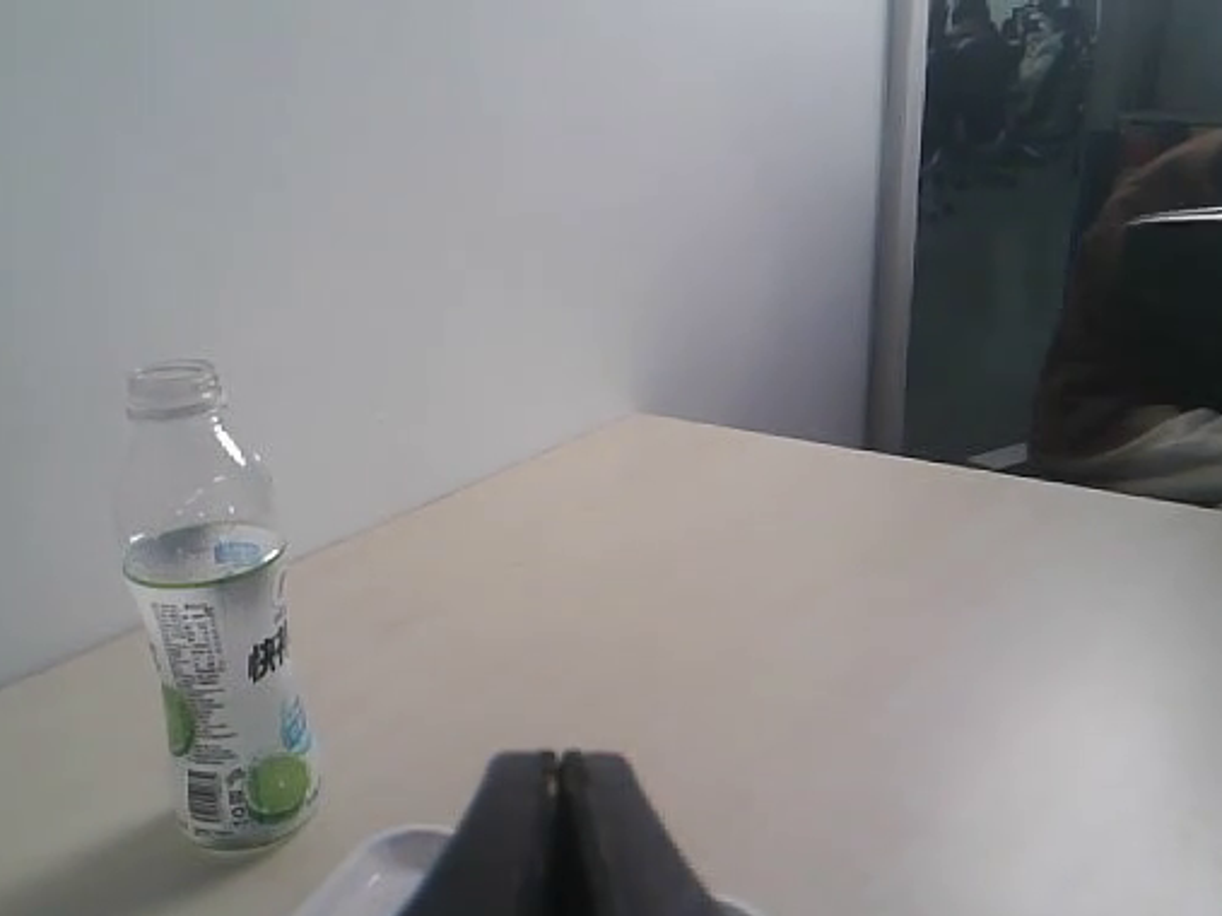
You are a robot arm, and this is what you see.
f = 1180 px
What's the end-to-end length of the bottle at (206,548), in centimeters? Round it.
Roughly 22cm at its longest.

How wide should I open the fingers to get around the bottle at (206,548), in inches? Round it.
I'd put it at 2in.

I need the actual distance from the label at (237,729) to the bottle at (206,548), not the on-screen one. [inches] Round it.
The distance is about 3in.

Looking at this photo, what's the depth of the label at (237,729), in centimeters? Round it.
The label at (237,729) sits about 53cm away.

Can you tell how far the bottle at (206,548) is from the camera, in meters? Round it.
Approximately 0.50m.

